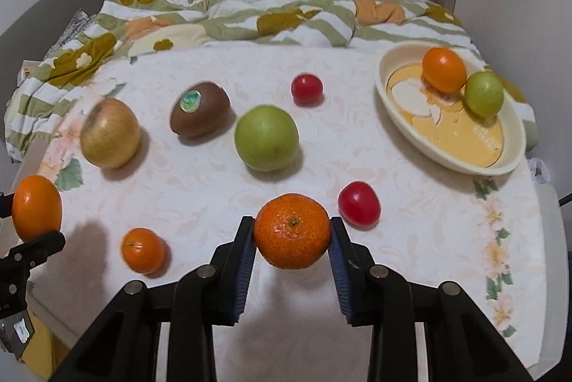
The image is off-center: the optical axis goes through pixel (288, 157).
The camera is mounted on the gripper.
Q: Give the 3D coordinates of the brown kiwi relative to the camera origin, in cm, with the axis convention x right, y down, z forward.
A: (-7.6, -5.5, 20.9)
